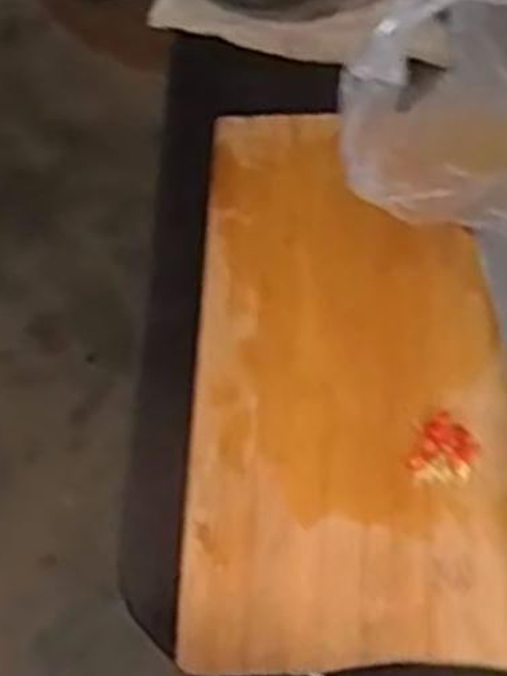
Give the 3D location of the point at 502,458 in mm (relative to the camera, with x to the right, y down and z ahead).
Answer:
(134, 65, 564)

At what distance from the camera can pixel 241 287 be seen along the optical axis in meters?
0.621

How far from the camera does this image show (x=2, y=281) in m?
1.635

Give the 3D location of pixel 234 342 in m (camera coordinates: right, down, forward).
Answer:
(-0.010, 0.002, 0.611)

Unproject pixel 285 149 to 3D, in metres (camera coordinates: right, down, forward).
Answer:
(0.021, -0.120, 0.674)

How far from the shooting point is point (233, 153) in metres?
0.677

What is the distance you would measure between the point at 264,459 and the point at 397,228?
6.38 inches

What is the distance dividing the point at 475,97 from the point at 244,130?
0.212 meters

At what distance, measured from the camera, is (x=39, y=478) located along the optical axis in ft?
5.030

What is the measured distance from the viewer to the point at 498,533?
54.7 centimetres

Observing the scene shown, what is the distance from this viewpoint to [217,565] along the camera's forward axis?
0.557 m

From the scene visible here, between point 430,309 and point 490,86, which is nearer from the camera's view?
point 490,86

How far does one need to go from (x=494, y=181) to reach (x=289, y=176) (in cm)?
16.5

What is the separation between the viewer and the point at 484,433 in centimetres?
57.1

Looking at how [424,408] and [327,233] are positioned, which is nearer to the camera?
[424,408]

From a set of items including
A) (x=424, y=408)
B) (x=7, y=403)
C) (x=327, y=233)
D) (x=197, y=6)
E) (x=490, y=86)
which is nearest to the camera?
(x=490, y=86)

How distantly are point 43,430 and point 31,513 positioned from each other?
0.116 m

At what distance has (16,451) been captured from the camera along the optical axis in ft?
5.094

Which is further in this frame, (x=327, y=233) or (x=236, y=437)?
(x=327, y=233)

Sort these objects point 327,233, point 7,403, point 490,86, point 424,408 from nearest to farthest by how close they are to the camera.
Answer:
point 490,86 → point 424,408 → point 327,233 → point 7,403

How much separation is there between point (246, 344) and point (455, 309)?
0.121 m

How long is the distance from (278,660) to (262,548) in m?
0.056

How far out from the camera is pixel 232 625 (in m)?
0.546
